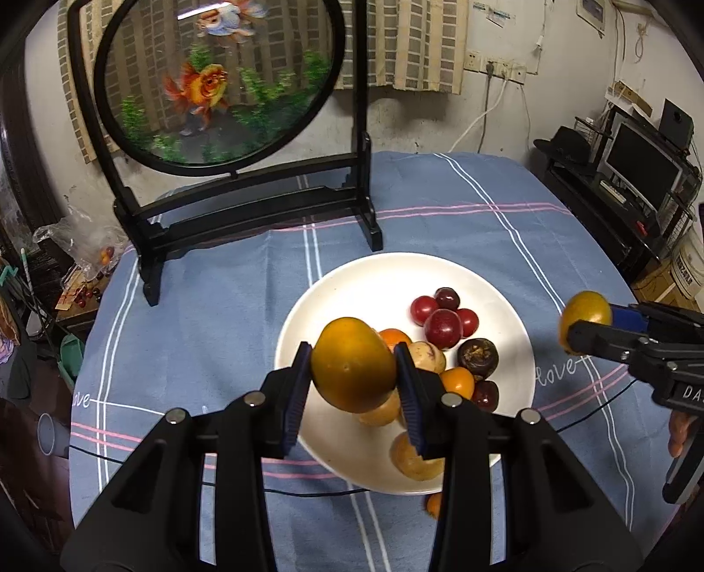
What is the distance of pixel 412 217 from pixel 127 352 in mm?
454

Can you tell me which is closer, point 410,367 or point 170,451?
point 170,451

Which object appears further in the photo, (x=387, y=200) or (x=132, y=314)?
(x=387, y=200)

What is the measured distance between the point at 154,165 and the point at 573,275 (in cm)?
60.5

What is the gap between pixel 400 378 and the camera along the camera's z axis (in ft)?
0.339

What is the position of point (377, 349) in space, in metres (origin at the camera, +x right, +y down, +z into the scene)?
(0.010, 0.028, 0.106)

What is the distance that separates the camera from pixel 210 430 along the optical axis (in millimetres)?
66

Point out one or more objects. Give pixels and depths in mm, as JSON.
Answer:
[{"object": "yellow-orange fruit", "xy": [352, 365], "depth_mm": 98}, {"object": "white plate", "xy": [339, 286], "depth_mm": 298}]

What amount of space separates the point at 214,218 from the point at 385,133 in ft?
2.704

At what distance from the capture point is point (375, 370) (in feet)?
0.330

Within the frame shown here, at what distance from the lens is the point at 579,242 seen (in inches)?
14.22

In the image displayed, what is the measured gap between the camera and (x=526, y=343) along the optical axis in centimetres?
23.4

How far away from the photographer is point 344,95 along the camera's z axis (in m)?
0.791

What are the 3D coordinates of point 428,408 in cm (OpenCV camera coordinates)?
(2.4, 4.1, 7.6)

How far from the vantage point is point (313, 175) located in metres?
0.490

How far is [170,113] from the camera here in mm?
213

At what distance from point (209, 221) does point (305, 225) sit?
146 millimetres

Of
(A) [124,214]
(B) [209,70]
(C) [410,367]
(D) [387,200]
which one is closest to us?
(C) [410,367]
